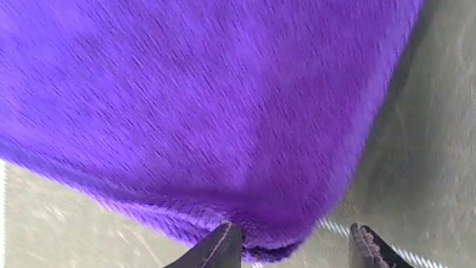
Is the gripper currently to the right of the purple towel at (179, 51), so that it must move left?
Yes.
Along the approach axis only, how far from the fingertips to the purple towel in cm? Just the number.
4
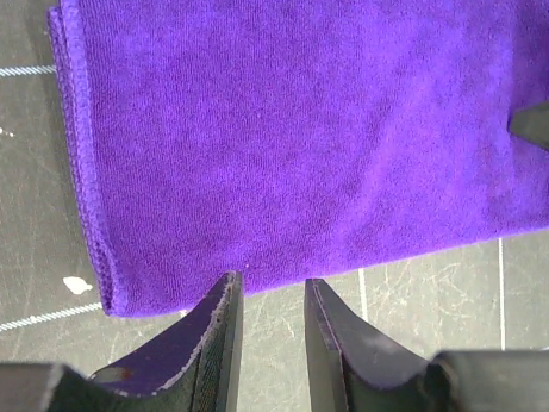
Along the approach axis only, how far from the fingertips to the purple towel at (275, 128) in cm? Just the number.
10
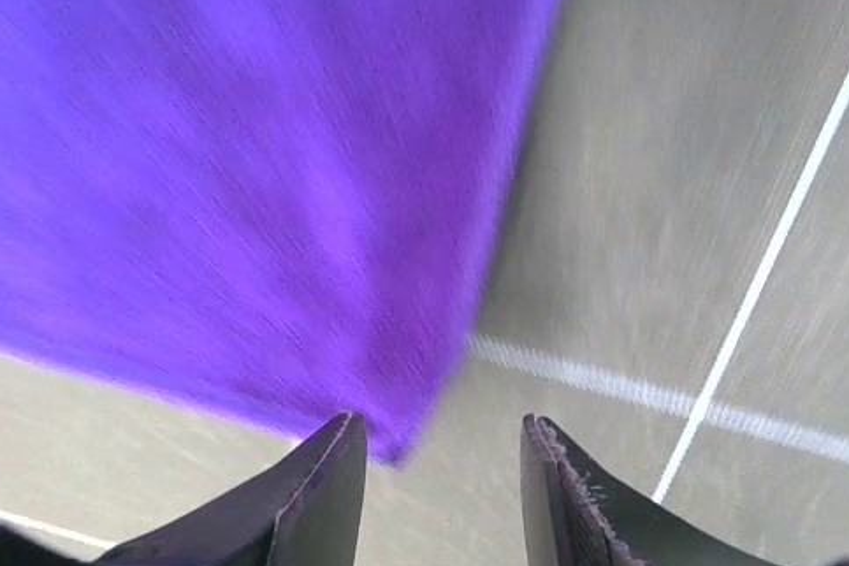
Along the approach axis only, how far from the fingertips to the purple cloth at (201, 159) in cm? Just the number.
5
